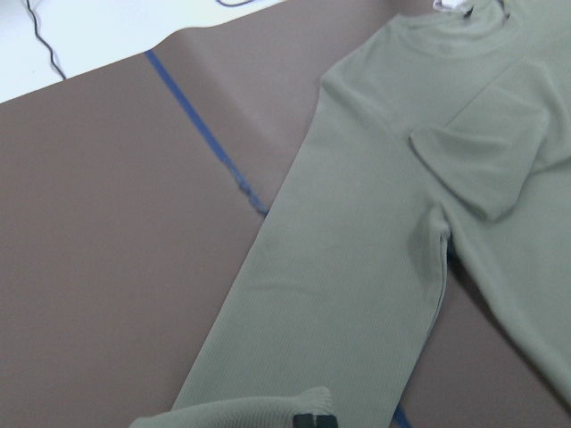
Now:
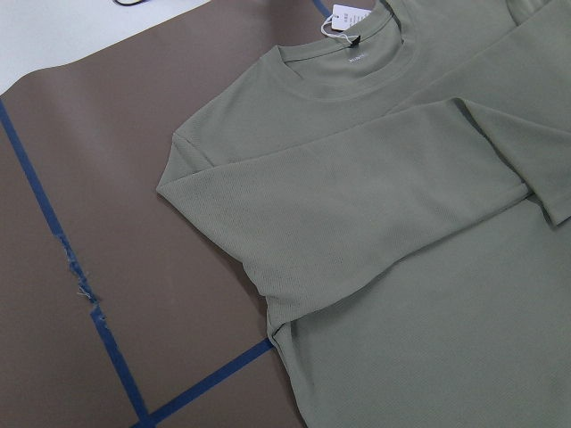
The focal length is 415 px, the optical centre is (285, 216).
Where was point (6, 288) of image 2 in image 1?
[181, 201]
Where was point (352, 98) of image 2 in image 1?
[475, 55]
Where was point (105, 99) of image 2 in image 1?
[250, 52]
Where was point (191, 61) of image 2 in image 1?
[323, 25]
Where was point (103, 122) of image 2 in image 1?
[251, 69]
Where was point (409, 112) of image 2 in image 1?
[531, 66]
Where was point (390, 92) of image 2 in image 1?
[507, 51]
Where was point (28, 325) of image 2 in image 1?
[209, 232]
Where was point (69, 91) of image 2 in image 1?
[215, 46]
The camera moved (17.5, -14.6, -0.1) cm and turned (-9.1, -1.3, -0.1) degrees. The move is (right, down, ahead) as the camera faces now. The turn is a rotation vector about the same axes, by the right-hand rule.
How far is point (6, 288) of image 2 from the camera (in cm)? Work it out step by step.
In image 1: (181, 201)
Lens distortion: small
Corrected for the turn = (181, 201) rotated by (9.1, 1.3, 0.1) degrees = (189, 134)
Parallax in x = 189 - 6 = 183 px
Pixels from centre = 189 - 285 = -96 px
Depth = (focal length * move right - pixels from centre * move ahead) / parallax = (415 * 17.5 - (-96) * (-0.1)) / 183 = (7262.5 - 9.6) / 183 = 7252.9 / 183 = 39.6 cm
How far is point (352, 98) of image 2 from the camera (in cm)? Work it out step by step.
In image 1: (475, 55)
Lens distortion: small
Corrected for the turn = (475, 55) rotated by (9.1, 1.3, 0.1) degrees = (503, -29)
Parallax in x = 503 - 352 = 151 px
Pixels from centre = 503 - 285 = 218 px
Depth = (focal length * move right - pixels from centre * move ahead) / parallax = (415 * 17.5 - 218 * (-0.1)) / 151 = (7262.5 - (-21.8)) / 151 = 7284.3 / 151 = 48.2 cm
